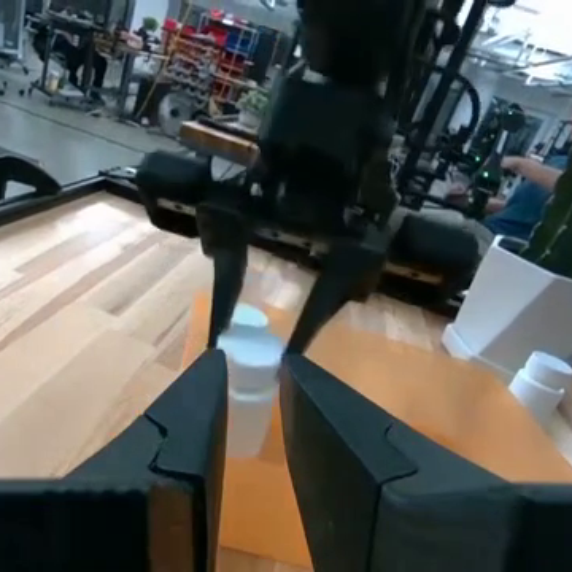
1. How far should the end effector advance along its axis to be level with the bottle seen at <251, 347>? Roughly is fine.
6 in
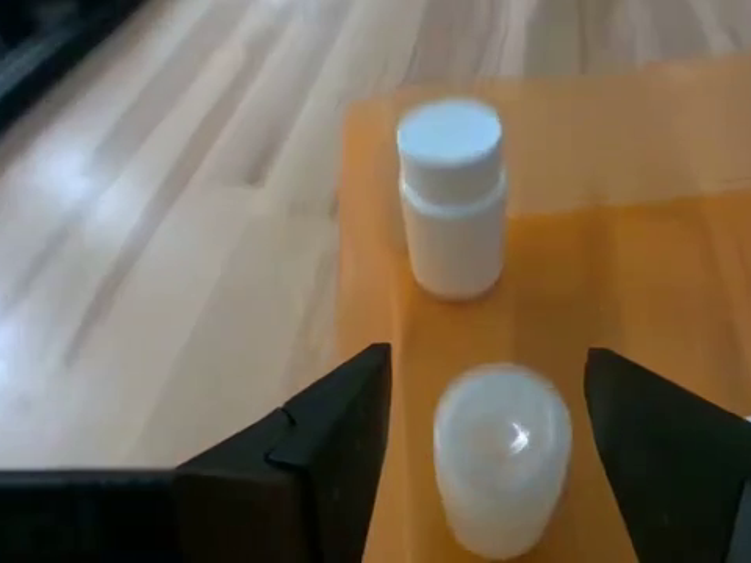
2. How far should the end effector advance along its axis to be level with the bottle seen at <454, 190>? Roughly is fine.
3 in
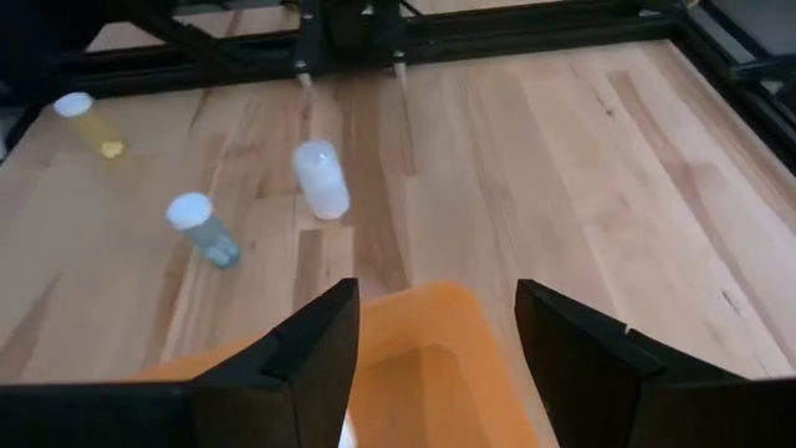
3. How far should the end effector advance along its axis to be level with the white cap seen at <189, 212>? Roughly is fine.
6 in
